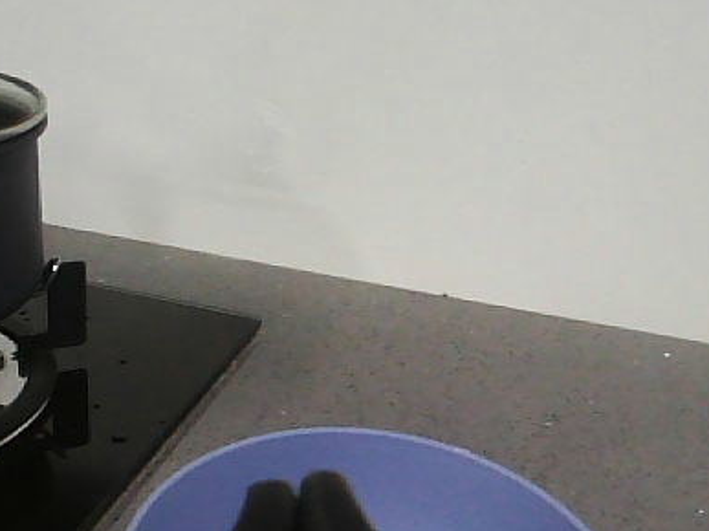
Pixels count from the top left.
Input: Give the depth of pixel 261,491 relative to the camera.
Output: Somewhere near 107 millimeters.
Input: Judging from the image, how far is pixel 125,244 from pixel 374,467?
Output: roughly 401 millimeters
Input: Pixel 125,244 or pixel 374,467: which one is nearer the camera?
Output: It looks like pixel 374,467 is nearer.
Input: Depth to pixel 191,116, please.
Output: Approximately 643 millimeters.
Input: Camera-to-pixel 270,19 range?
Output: It's roughly 608 millimeters from the lens.
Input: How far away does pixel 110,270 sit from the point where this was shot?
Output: Pixel 110,270 sits about 627 millimeters away.
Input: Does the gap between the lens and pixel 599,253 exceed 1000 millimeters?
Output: No.
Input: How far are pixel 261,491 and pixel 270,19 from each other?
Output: Straight line: 538 millimeters.
